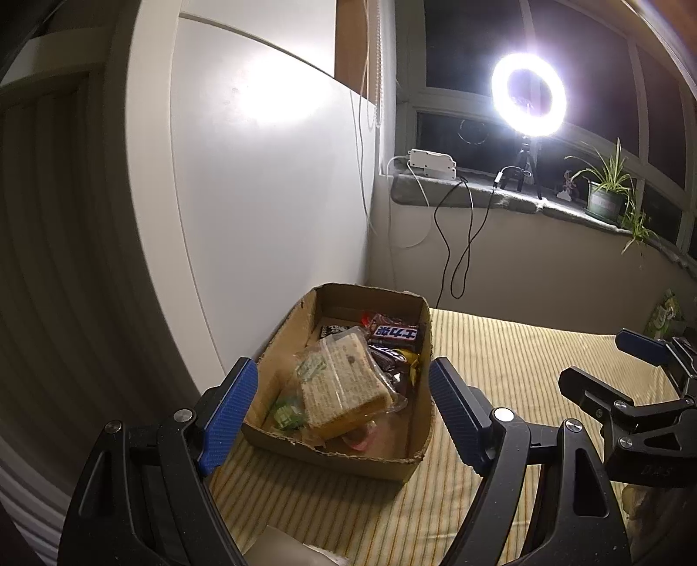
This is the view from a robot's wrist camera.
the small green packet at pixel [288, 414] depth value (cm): 24.3
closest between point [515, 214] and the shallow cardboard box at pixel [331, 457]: shallow cardboard box at pixel [331, 457]
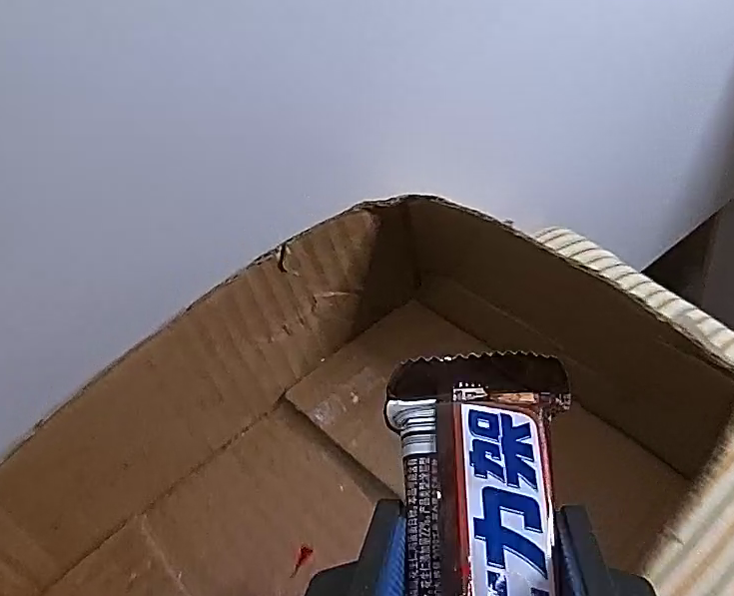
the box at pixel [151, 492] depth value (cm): 23.2
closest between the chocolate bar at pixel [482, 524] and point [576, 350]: chocolate bar at pixel [482, 524]
